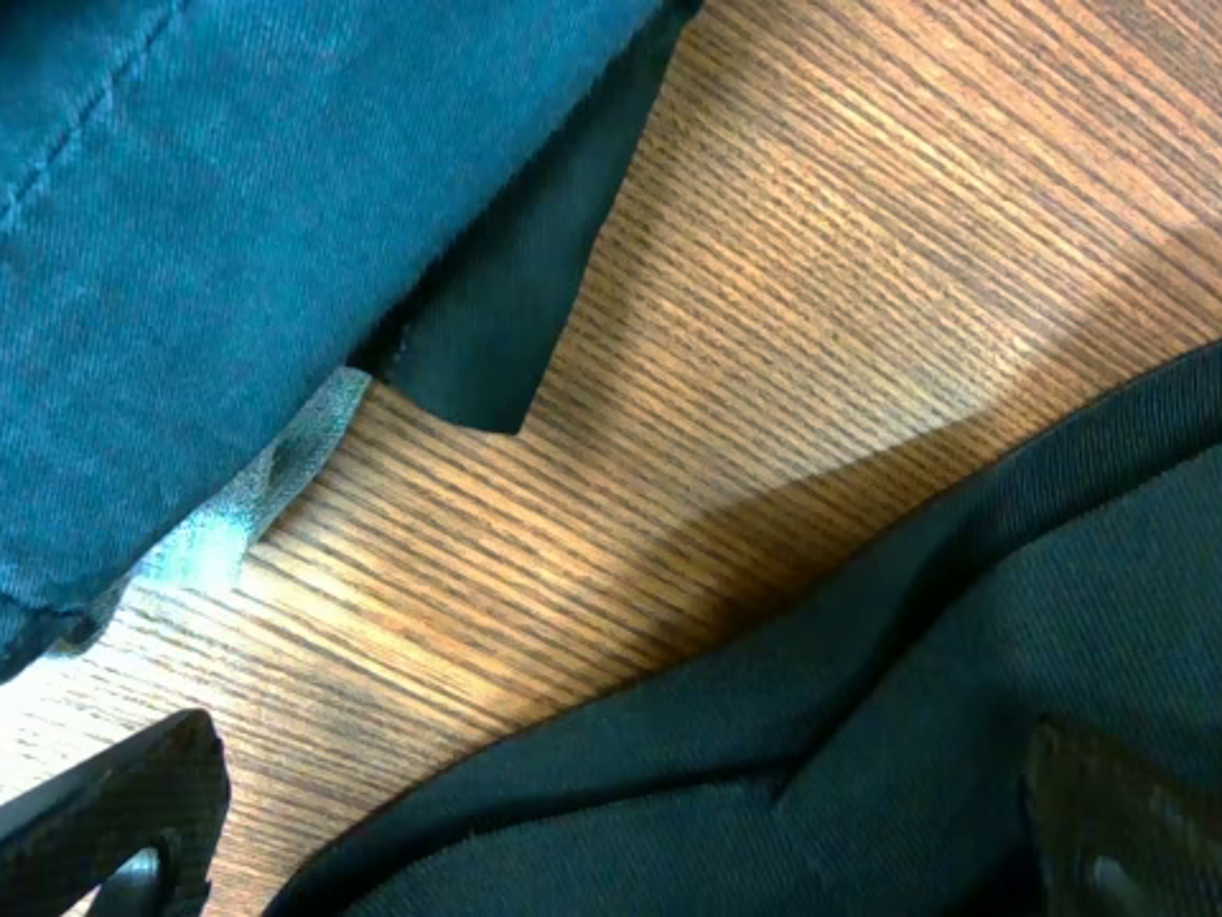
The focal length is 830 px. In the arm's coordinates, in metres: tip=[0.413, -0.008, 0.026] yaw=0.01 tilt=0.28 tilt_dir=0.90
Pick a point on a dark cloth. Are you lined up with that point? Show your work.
Dark cloth: pixel (1164, 587)
Going straight down, the gripper lands at: (582, 618)
Error right in the image: about 0.090 m
Error up in the image: about 0.006 m
Image right, in the arm's axes = (cos(yaw), sin(yaw)) = (cos(0.01), sin(0.01)) = (1.000, 0.010)
Image up, in the arm's axes = (-sin(yaw), cos(yaw)) = (-0.010, 1.000)
Move = error right * image right + error up * image up = 0.090 * (1.000, 0.010) + 0.006 * (-0.010, 1.000) = (0.090, 0.007) m
Goal = tip + move = (0.413, -0.008) + (0.090, 0.007) = (0.503, -0.001) m
Distance to move = sqrt(0.090^2 + 0.007^2) = 0.090 m
Lined up (within 0.02 m)? 0.090 >= 0.02, so no
